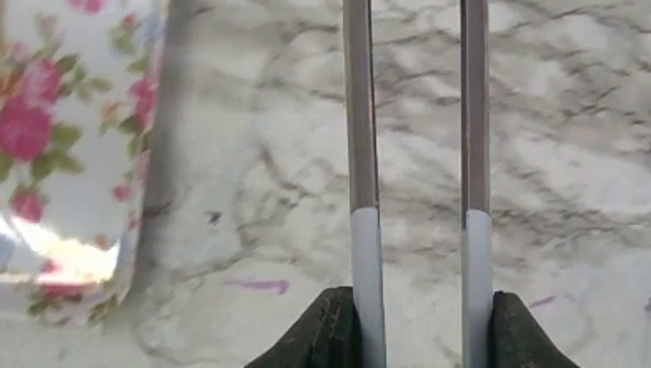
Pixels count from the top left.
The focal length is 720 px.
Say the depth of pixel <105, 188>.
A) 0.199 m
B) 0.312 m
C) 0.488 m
B
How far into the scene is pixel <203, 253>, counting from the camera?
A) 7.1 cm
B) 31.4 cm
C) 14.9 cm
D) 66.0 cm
B
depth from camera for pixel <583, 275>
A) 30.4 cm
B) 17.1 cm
A
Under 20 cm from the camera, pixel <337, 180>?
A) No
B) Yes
A
